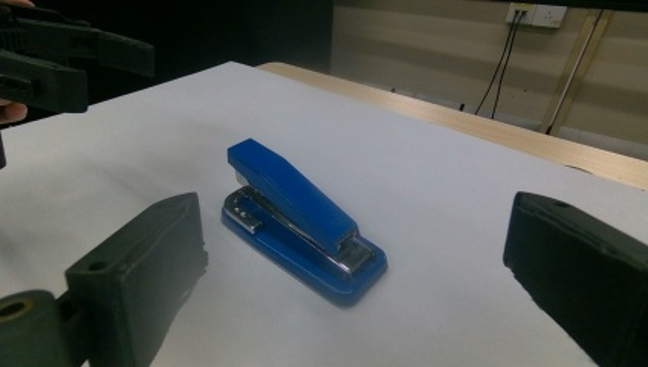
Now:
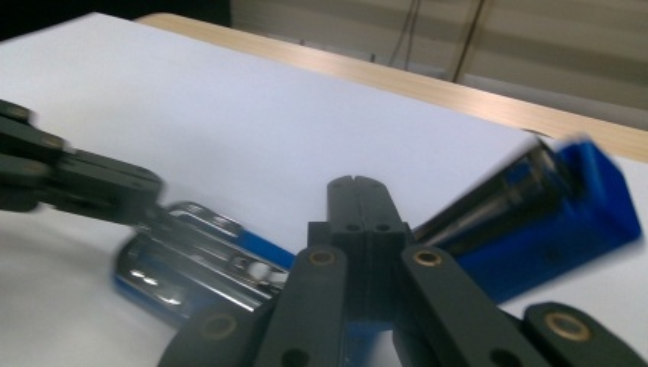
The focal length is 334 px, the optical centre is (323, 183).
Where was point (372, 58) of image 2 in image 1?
[461, 107]
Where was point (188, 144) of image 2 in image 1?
[279, 148]
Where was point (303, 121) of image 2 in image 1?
[363, 140]
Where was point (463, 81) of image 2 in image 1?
[558, 134]
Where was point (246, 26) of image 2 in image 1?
[345, 74]
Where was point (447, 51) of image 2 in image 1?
[540, 102]
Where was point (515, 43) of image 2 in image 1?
[623, 96]
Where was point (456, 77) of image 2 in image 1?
[549, 129]
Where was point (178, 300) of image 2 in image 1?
[257, 227]
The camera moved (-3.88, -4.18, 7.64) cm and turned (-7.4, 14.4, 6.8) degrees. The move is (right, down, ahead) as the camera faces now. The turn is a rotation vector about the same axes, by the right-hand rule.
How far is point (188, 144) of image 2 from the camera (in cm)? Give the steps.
Match in image 1: (279, 148)
Lens distortion: small
With the camera's turn undone = (279, 148) rotated by (7.4, -14.4, -6.8) degrees = (180, 111)
Shift in y = 111 − 144 = -33 px
Pixels from centre = 111 − 183 = -72 px
Depth = (focal length × move down − pixels from centre × move ahead) ÷ shift = (334 × (-4.18) − (-72) × 7.64) ÷ (-33) = (-1396.12 − (-550.08)) ÷ (-33) = -846.04 ÷ (-33) = 25.6 cm
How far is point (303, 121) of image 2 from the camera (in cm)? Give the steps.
Match in image 1: (363, 140)
Lens distortion: small
With the camera's turn undone = (363, 140) rotated by (7.4, -14.4, -6.8) degrees = (270, 95)
Shift in x = 270 − 303 = -33 px
Pixels from centre = 270 − 323 = -53 px
Depth = (focal length × move right − pixels from centre × move ahead) ÷ shift = (334 × (-3.88) − (-53) × 7.64) ÷ (-33) = (-1295.92 − (-404.92)) ÷ (-33) = -891 ÷ (-33) = 27.0 cm
